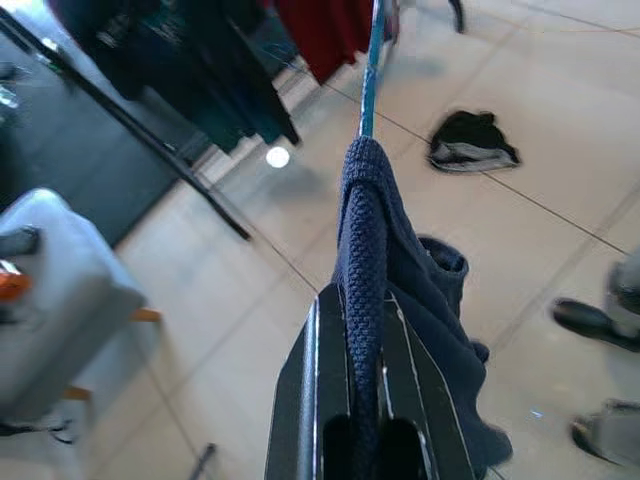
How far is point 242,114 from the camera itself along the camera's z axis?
102.9 cm

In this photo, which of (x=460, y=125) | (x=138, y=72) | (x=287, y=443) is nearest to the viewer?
(x=287, y=443)

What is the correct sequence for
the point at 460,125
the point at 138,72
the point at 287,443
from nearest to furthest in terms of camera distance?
the point at 287,443 < the point at 138,72 < the point at 460,125

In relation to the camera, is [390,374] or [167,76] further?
[167,76]

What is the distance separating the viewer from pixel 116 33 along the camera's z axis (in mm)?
823

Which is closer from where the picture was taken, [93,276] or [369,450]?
[369,450]

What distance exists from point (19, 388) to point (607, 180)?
150.4cm

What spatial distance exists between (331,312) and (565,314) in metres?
0.990

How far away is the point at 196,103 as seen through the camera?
3.237ft

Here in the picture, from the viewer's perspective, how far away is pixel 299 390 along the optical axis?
69mm

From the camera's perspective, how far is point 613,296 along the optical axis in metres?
0.621

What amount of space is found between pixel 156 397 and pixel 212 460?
26.1 centimetres

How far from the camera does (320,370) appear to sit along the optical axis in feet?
0.230

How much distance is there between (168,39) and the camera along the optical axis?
852 mm

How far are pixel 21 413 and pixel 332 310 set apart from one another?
127.4 cm

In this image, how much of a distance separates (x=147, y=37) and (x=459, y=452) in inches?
38.43

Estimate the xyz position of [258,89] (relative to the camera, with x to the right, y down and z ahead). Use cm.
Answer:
(-15.7, -36.6, 99.4)

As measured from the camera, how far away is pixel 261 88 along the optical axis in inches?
39.22

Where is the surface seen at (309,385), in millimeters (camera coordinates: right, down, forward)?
(-2, 25, 68)

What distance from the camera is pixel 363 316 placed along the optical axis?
0.254 feet

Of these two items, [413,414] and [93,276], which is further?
[93,276]

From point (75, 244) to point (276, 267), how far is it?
0.537 metres

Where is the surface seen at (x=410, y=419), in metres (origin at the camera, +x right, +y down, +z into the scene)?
(0.014, 0.028, 0.063)
